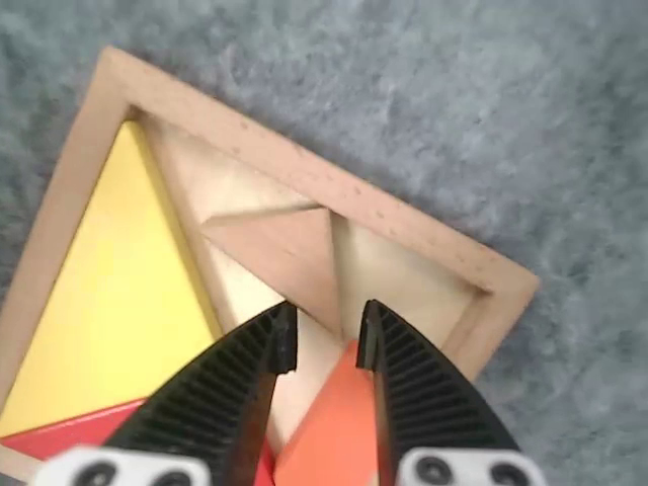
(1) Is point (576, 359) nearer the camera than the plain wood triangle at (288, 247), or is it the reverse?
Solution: The plain wood triangle at (288, 247) is closer.
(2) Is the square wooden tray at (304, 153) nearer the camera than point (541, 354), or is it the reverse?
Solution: The square wooden tray at (304, 153) is closer.
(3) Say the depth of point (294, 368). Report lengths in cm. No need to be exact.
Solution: I'd estimate 12 centimeters.
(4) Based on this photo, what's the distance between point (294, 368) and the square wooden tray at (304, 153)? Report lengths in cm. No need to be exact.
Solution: Around 5 centimeters.
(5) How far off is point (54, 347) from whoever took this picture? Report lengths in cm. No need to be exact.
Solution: 13 centimeters from the camera.
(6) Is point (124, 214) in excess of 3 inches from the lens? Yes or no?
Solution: Yes.
